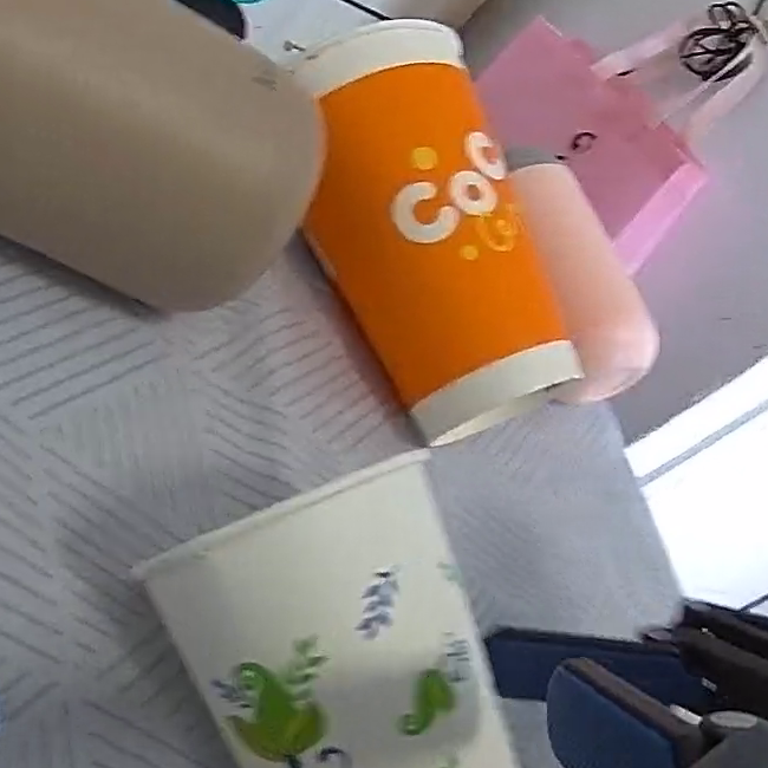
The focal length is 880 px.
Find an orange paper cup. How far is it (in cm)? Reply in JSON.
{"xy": [415, 225], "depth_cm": 27.0}
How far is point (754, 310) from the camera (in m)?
0.790
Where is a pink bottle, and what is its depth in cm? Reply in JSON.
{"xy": [611, 331], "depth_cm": 34.7}
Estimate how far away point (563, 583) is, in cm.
31.6
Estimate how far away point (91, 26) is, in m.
0.178
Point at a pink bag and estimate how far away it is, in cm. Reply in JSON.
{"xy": [546, 97], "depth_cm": 92.3}
